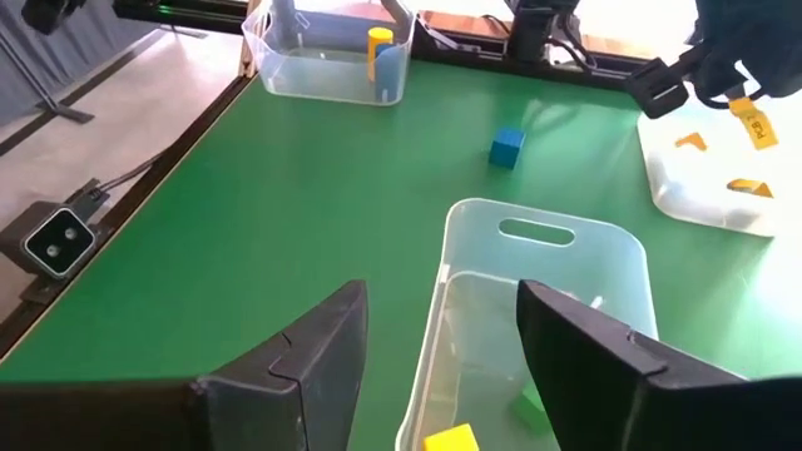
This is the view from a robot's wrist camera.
Prompt: Is the green block left or right of the robot hand?
Response: Right.

Prompt: Q: Based on the wrist camera image, which vertical direction must the end effector shift to point directly at the green block?
Response: Down.

